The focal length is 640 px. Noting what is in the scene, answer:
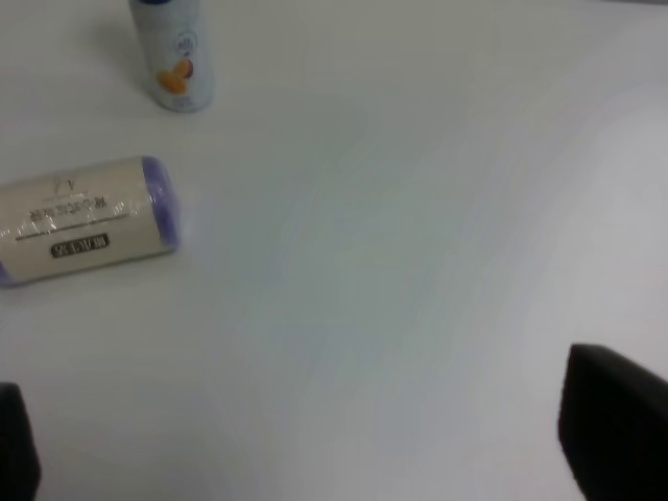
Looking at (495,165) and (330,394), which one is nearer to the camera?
(330,394)

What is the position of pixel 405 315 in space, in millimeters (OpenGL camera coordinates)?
(43, -34, -418)

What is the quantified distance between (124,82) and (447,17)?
29.6 centimetres

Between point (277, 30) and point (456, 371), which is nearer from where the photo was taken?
point (456, 371)

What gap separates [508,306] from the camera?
425 mm

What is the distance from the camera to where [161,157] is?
489 millimetres

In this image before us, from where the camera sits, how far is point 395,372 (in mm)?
395

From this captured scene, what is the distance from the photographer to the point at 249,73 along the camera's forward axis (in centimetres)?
54.6

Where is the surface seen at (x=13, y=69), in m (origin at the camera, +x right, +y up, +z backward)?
(-0.272, 0.162, -0.538)

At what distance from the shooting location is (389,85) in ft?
1.784

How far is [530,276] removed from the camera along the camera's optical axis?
1.441 feet

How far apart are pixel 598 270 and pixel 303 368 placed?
0.215m

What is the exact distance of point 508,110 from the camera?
0.531m

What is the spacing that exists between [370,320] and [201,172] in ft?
0.575

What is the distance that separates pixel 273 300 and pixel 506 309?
0.154m

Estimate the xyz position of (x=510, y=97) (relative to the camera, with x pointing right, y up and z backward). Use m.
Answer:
(0.143, 0.139, -0.540)

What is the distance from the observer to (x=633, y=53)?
578mm

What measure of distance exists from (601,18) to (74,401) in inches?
21.88

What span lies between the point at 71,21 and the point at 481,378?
46.9 centimetres

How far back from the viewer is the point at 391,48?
1.874 ft
